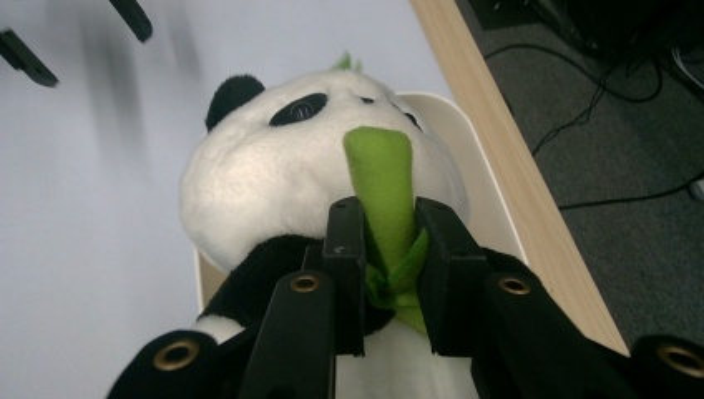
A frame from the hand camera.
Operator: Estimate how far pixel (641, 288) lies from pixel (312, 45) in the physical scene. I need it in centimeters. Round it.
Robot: 125 cm.
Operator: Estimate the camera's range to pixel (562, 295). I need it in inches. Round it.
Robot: 15 in.
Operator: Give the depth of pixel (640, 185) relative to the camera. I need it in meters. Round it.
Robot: 1.23 m.
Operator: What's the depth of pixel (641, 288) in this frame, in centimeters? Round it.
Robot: 111 cm.
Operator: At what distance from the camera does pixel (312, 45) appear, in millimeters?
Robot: 428 mm.
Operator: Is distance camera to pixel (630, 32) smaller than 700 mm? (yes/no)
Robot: No.
